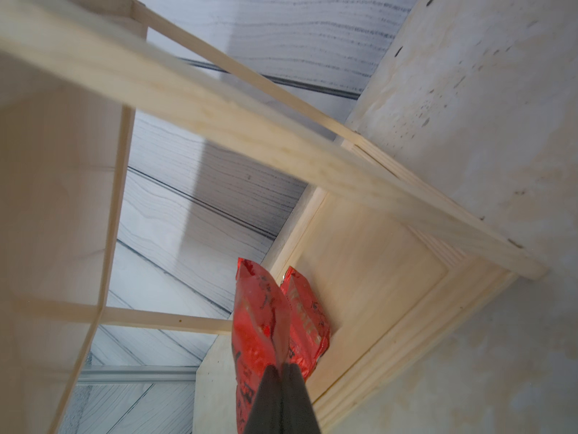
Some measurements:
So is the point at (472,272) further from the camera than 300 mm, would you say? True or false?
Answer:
false
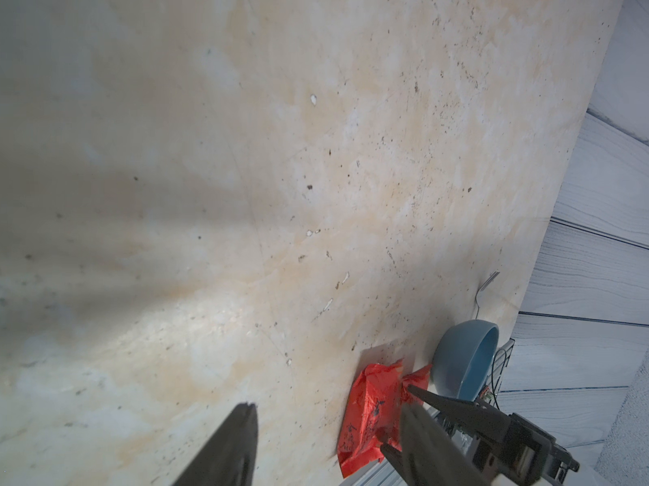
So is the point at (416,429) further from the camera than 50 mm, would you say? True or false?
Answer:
true
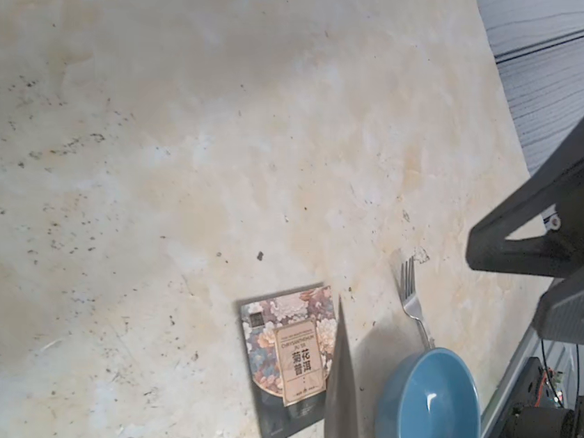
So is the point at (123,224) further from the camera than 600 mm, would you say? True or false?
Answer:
false
